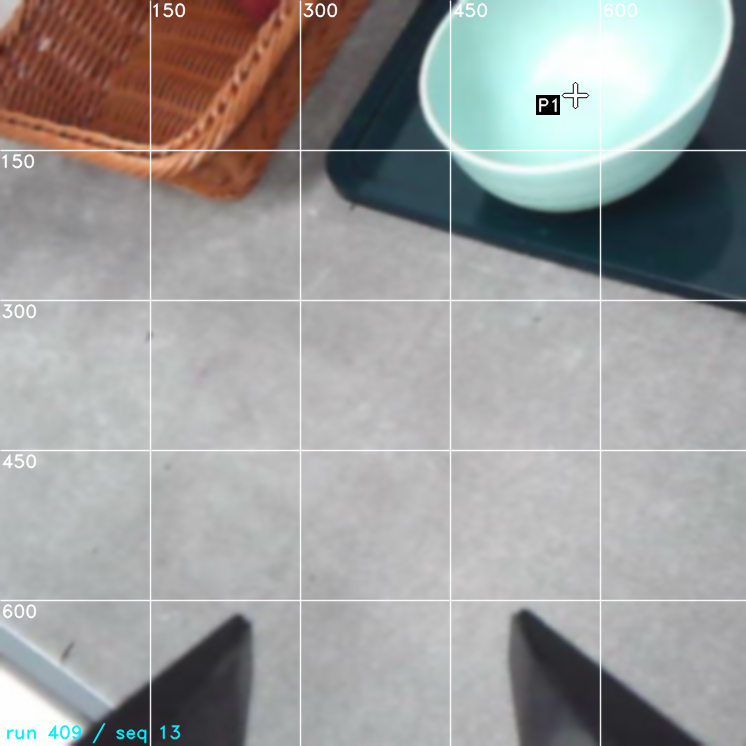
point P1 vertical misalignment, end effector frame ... 0.081 metres up
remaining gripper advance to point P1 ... 0.310 metres
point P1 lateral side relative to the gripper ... right
